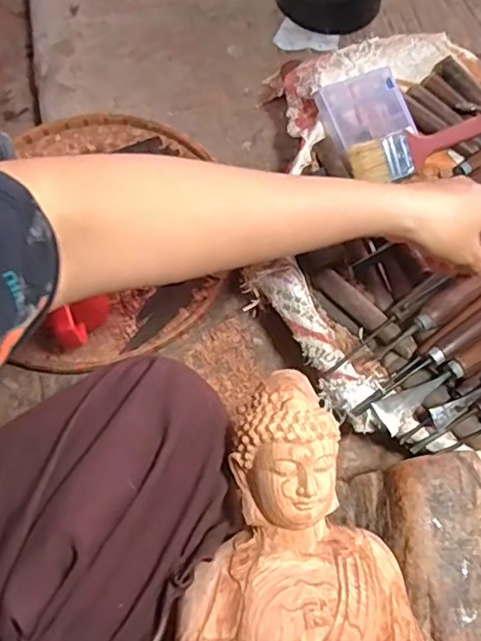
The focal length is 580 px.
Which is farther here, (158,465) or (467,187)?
(467,187)

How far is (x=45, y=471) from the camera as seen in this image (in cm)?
34.6

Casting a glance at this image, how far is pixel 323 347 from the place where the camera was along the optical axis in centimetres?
49.5

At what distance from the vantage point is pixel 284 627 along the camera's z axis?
1.021 ft

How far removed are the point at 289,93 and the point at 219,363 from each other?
30.4 centimetres

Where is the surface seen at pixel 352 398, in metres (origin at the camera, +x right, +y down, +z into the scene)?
(0.094, 0.065, 0.472)

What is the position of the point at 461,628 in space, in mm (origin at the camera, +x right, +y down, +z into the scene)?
(148, 206, 366)

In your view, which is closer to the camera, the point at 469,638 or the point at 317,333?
the point at 469,638

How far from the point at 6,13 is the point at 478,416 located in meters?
0.864

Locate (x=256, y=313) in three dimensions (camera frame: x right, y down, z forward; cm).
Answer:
(1.9, -0.7, 58.9)

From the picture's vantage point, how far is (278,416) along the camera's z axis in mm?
341

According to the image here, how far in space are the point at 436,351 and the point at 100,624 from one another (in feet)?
1.018

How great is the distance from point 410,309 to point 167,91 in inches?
17.63

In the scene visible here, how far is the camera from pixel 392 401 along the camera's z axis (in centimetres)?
46.3

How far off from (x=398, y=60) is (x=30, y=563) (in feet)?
1.919

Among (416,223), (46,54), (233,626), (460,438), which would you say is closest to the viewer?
(233,626)

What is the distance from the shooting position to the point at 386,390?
0.472 metres

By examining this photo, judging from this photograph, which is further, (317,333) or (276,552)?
(317,333)

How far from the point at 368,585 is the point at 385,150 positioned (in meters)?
0.403

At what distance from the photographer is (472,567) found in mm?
381

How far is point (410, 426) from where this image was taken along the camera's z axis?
1.503 feet

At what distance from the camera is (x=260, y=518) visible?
1.148 feet

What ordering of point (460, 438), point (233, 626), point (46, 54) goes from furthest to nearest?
point (46, 54)
point (460, 438)
point (233, 626)
